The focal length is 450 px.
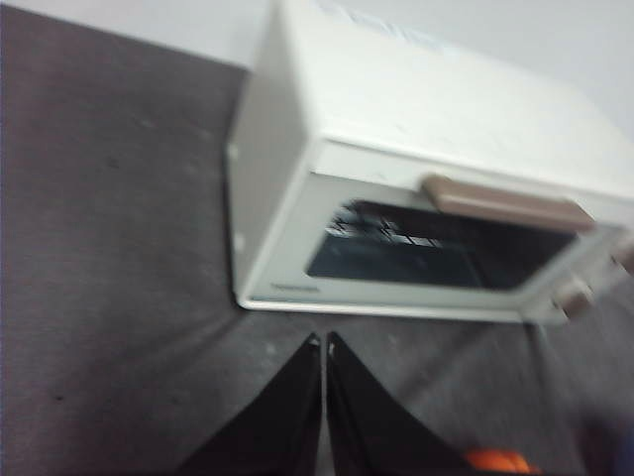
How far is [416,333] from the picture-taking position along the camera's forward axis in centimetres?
46.0

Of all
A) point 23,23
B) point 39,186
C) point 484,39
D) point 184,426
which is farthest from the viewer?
point 484,39

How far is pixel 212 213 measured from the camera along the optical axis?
0.465 m

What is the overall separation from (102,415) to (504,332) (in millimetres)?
410

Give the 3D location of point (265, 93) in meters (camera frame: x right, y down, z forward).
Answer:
(-0.047, -0.118, 0.366)

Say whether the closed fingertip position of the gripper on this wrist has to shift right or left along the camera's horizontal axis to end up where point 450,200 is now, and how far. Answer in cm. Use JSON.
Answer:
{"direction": "right", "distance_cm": 7.8}

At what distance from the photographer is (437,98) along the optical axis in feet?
1.125

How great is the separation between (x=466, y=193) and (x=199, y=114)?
401 mm

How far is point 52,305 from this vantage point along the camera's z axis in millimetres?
339

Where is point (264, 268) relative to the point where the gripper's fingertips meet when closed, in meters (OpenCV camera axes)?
(-0.045, -0.005, 0.206)

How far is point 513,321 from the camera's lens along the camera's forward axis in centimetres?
50.6

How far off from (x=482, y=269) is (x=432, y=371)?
14.1 cm

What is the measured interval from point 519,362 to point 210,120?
1.523ft

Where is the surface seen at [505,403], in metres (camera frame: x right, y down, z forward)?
(0.178, 0.161, 0.443)

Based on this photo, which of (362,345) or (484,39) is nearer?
(362,345)

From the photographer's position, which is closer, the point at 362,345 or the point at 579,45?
the point at 362,345

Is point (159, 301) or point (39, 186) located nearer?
point (159, 301)

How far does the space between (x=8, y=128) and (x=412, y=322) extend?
1.466 feet

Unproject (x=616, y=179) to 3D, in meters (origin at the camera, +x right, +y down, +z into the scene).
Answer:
(0.239, -0.048, 0.370)

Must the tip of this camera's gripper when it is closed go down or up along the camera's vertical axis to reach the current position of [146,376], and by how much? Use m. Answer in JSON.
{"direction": "down", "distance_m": 0.074}

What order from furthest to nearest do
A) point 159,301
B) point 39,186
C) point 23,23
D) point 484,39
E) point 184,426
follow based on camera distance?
1. point 484,39
2. point 23,23
3. point 39,186
4. point 159,301
5. point 184,426

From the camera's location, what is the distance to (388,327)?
45.1 cm

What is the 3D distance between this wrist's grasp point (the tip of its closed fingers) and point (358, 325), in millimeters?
313

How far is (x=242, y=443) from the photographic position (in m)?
0.071

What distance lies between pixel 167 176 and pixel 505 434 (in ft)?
1.377

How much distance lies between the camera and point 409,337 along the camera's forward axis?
454 millimetres

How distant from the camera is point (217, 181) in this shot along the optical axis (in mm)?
502
